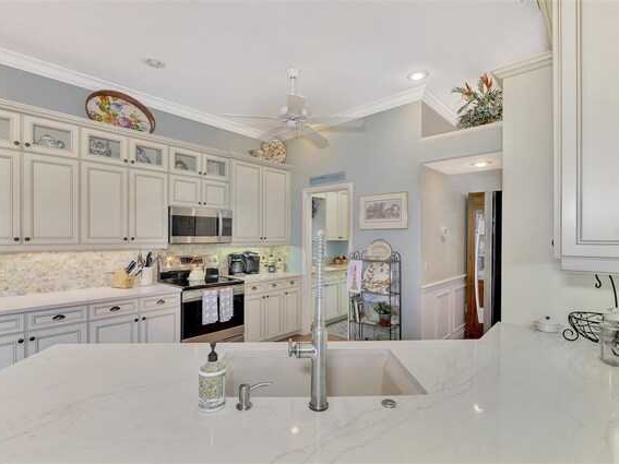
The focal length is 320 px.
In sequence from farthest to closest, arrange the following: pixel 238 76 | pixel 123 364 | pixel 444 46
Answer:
pixel 238 76
pixel 444 46
pixel 123 364

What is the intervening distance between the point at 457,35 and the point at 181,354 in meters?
2.83

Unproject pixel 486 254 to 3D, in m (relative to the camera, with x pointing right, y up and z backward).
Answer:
(1.60, -0.21, -2.90)

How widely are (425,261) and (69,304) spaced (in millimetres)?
3330

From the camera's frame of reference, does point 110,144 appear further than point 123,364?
Yes

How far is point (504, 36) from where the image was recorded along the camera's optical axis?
8.02 feet

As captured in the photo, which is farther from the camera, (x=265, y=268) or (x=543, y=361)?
(x=265, y=268)

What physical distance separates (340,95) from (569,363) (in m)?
3.00

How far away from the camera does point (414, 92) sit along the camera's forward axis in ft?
10.9

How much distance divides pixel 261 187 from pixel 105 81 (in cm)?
200

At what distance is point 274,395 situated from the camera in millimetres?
1352

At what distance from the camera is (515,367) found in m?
1.23

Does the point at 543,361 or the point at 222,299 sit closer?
the point at 543,361

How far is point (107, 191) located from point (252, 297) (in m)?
1.90

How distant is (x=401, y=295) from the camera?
11.5 feet

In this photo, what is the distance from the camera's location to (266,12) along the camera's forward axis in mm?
2151

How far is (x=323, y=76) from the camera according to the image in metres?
3.02

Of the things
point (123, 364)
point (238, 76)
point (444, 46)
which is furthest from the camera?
point (238, 76)

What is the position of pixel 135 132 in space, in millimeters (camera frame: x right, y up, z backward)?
(-1729, 988, -3113)

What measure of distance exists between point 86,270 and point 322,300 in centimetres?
298

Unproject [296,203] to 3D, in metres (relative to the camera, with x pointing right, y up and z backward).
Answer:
(-0.19, 0.41, -4.57)

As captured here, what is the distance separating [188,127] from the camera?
382cm

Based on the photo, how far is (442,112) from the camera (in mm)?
3774
